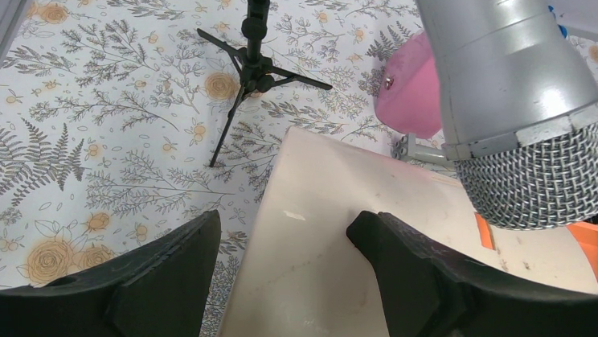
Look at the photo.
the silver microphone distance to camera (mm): 97
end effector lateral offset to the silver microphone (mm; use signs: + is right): 67
